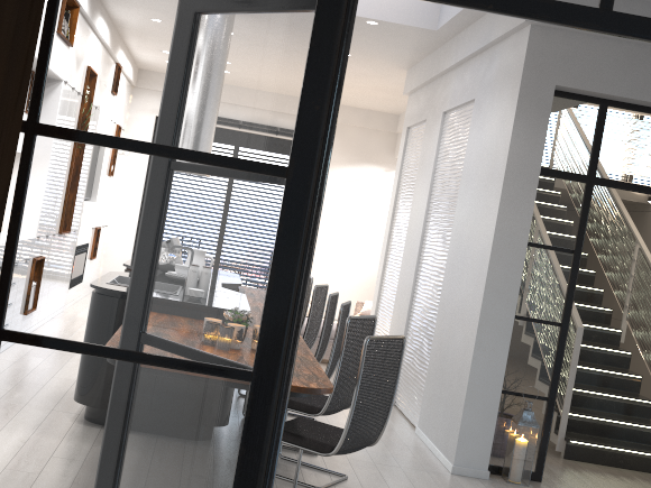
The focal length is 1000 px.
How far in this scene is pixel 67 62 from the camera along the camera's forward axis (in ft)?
7.86

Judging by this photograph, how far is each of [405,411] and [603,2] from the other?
6440 mm

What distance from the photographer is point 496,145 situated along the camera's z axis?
7115 mm

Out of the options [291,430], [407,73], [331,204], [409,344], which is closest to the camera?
[291,430]

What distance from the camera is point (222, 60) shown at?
7.99 feet

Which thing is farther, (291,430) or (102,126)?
(291,430)

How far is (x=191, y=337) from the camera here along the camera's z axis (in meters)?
2.45

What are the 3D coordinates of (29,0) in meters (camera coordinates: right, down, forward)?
(-0.62, -0.51, 2.03)

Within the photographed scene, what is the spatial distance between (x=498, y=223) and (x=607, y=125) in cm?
108

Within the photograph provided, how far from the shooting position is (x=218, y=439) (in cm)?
247

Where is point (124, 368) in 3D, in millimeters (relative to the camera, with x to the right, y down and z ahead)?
(-498, 308, 2437)

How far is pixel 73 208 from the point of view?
241 centimetres

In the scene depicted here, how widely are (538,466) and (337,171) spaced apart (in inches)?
336

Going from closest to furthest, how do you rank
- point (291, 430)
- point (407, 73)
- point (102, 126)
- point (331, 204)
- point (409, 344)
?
point (102, 126)
point (291, 430)
point (409, 344)
point (407, 73)
point (331, 204)

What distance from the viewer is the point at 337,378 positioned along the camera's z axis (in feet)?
18.8

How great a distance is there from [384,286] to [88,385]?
8337mm

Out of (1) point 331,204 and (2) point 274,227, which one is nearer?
(2) point 274,227

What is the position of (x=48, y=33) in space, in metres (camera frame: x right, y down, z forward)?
(-0.68, -0.52, 2.38)

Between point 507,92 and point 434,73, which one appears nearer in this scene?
point 507,92

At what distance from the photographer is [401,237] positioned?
33.5 ft

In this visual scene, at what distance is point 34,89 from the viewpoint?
238 centimetres

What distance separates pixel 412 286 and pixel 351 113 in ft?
20.9

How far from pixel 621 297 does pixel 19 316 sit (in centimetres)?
829
